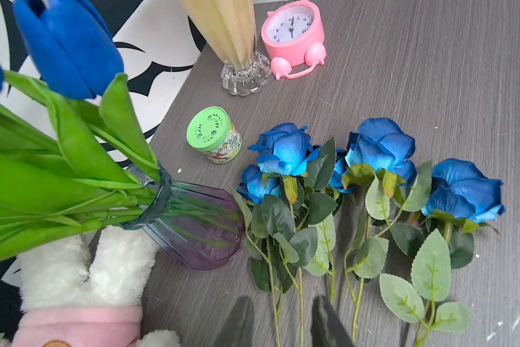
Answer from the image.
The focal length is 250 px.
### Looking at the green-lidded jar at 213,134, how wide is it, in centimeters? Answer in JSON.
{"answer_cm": 5.9}

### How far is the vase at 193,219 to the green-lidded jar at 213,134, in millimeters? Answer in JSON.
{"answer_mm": 146}

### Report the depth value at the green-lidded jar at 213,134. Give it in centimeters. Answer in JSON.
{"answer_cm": 35.5}

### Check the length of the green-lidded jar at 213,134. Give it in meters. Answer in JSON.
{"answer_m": 0.083}

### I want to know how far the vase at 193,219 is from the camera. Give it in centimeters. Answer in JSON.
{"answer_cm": 24.4}

